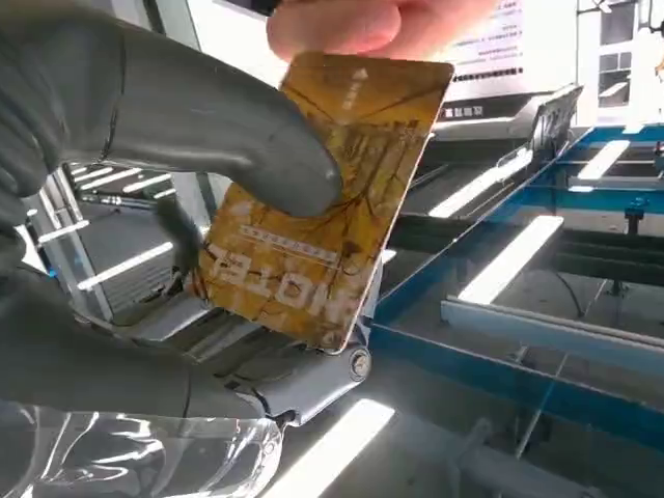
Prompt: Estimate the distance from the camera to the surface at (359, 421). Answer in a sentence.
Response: Its depth is about 1.86 metres.

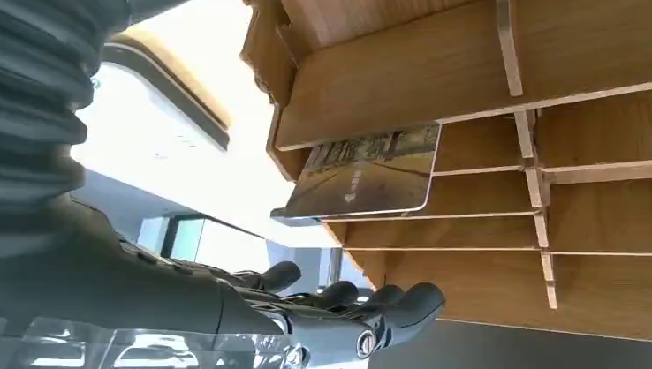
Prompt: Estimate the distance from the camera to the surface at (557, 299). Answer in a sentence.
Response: Its depth is about 0.19 metres.

